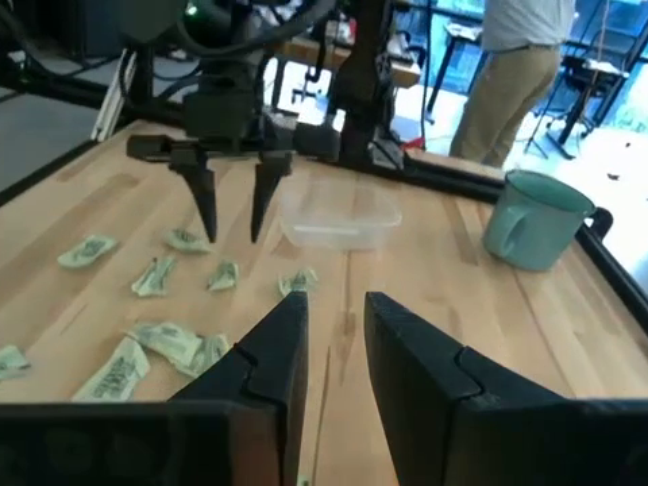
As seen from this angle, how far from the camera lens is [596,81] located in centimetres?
375.3

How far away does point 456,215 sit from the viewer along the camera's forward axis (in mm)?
671

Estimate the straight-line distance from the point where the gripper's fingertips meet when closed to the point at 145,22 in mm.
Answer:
290

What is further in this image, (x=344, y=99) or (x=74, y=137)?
(x=74, y=137)

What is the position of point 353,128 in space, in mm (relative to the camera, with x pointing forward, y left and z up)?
(703, -45, 182)

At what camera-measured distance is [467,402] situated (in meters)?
0.06

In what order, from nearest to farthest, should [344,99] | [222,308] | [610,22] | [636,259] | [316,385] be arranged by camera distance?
1. [316,385]
2. [222,308]
3. [344,99]
4. [636,259]
5. [610,22]

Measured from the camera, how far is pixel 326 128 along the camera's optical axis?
0.38 m

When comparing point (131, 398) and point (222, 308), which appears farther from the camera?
point (222, 308)

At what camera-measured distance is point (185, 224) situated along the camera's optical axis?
491 millimetres

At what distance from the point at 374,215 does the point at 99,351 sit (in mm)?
333

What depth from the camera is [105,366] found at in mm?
311

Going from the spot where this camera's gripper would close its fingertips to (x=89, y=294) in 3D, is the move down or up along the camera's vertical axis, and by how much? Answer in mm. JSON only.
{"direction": "down", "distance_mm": 27}

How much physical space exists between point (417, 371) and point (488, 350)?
0.39 metres

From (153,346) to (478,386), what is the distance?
0.32 m

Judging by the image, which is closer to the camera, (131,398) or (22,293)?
(131,398)

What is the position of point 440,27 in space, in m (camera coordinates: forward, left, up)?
(3.810, -1.000, 1.854)

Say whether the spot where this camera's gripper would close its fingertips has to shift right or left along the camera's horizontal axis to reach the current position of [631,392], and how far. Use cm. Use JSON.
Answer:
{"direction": "right", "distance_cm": 28.5}

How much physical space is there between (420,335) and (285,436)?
34 mm

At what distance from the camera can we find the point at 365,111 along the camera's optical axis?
2.235 ft

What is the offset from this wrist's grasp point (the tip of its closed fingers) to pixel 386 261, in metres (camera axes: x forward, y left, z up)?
(0.412, -0.067, -0.003)

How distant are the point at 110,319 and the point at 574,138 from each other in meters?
4.67

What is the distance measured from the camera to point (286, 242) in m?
0.51

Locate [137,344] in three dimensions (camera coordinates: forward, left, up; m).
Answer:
(0.325, 0.141, -0.077)

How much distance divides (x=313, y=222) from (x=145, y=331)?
239 mm

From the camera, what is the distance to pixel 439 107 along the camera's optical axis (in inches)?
158.41

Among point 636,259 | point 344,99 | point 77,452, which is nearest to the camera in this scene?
point 77,452
